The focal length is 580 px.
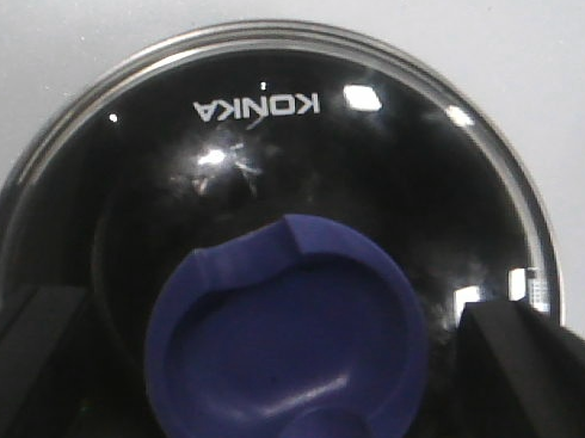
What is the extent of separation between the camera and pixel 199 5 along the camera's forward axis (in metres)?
0.255

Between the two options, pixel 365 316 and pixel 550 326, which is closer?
pixel 550 326

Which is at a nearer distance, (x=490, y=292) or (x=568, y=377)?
(x=568, y=377)

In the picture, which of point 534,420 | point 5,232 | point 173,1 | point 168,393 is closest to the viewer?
point 534,420

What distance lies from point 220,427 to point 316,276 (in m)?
0.039

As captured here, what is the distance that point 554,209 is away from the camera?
27.0 centimetres

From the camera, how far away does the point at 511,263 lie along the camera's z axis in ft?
0.583

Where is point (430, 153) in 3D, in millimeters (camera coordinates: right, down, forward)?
(41, -19, 174)

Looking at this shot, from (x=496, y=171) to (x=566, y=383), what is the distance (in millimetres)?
103

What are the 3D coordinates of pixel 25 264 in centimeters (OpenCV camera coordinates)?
(-7.7, 1.3, 16.9)

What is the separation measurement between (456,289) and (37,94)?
0.630ft

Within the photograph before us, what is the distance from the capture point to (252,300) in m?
0.131

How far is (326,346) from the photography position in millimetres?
133

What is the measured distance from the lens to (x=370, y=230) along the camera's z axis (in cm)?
17.3

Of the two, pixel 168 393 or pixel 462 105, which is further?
pixel 462 105

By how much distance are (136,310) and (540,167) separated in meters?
0.192

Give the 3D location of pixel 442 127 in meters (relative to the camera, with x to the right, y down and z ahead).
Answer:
(0.044, -0.027, 0.174)

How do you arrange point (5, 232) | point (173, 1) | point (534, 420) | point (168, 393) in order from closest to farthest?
1. point (534, 420)
2. point (168, 393)
3. point (5, 232)
4. point (173, 1)

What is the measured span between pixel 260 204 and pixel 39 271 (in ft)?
0.221

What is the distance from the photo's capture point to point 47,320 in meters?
0.090

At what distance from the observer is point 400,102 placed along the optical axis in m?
0.172

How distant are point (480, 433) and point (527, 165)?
0.645 ft

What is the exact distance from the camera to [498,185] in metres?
0.177
